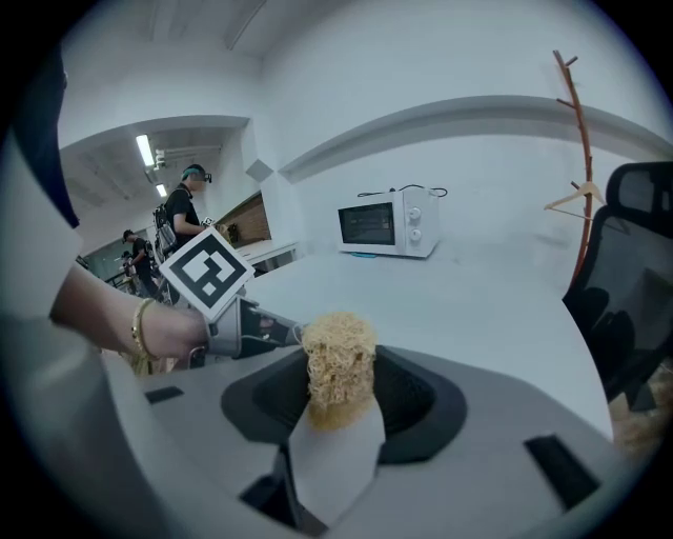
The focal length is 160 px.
Can you see whether the surface at (265, 163) or the surface at (250, 339) is farther from the camera? The surface at (265, 163).
Which has more distance from the camera: the surface at (439, 300) or the surface at (325, 354)? The surface at (439, 300).
Where along the depth axis is the surface at (346, 343), counting from the camera? Use cm. 9.9 centimetres.
How far into the scene is the surface at (467, 322), counting from the camera? Use cm. 24.2 centimetres.
How far off is the surface at (374, 125) from whoever took this picture? Use cm. 78.9 centimetres.
